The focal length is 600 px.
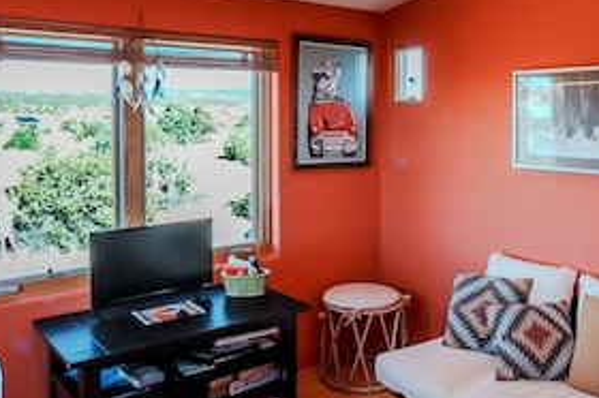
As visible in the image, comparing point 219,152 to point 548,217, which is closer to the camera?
point 548,217

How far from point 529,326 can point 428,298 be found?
109 centimetres

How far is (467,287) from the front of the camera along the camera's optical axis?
308cm

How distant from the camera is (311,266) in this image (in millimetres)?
3840

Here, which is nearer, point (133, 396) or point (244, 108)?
point (133, 396)

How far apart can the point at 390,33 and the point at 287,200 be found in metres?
1.29

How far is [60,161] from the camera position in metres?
3.13

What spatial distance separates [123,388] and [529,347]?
1758 millimetres

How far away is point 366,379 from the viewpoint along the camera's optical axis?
12.2 ft

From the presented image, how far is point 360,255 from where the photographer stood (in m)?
4.05

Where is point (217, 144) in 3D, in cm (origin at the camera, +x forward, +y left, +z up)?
(355, 45, 33)

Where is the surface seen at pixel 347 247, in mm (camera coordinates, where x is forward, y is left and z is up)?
(3978, -339, -299)

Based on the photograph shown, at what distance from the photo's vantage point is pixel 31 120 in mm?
3034

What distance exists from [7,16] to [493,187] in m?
2.52

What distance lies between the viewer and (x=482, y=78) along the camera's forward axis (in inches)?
127

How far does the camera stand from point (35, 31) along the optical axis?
2880 mm

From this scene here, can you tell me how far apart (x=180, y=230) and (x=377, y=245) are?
1474mm

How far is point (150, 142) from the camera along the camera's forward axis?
3.32 meters

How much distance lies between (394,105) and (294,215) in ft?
3.19

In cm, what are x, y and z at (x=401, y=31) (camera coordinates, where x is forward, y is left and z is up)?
(376, -67, 110)

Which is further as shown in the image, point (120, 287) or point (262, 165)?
point (262, 165)
